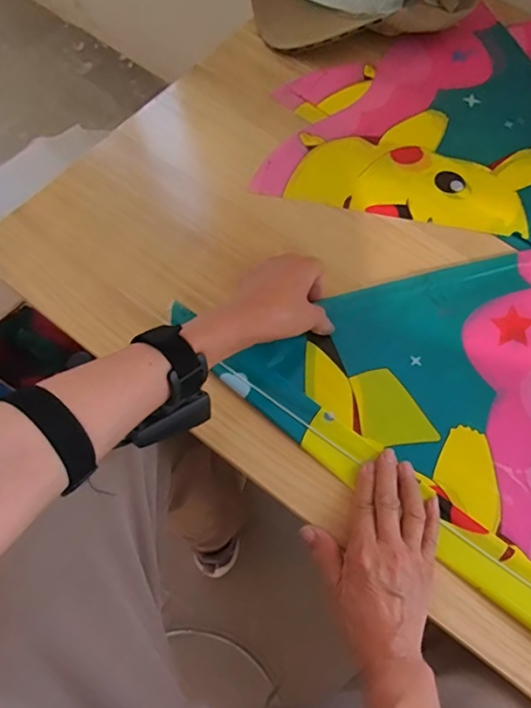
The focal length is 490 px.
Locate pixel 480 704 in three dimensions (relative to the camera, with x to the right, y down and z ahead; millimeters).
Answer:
(182, 297, 389)

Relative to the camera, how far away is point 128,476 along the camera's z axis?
1.530ft

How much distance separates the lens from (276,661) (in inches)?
34.05

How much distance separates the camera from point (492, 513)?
0.438 meters

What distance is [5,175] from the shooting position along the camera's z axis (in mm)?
1284

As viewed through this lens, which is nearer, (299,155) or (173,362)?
(173,362)

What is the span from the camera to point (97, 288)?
1.809 feet

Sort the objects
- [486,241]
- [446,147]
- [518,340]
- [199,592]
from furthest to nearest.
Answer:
[199,592], [446,147], [486,241], [518,340]

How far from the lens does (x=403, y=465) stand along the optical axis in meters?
0.453

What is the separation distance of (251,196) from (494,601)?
490 millimetres

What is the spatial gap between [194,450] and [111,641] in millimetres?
219

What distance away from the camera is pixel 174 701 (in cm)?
38.2

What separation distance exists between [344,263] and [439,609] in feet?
1.173

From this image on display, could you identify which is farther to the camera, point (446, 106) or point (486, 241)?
point (446, 106)

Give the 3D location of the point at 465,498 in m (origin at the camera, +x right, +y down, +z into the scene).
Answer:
(0.189, 0.136, 0.443)

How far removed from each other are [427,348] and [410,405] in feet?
0.217

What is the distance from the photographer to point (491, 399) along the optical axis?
483 millimetres

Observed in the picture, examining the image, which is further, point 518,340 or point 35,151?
point 35,151

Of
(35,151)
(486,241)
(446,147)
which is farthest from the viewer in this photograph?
(35,151)

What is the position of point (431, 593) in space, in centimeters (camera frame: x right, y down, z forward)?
(14.3, 20.7, 40.4)

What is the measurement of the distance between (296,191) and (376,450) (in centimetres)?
32.2

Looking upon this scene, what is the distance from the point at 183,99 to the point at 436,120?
1.048ft

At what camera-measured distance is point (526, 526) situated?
43.4 centimetres
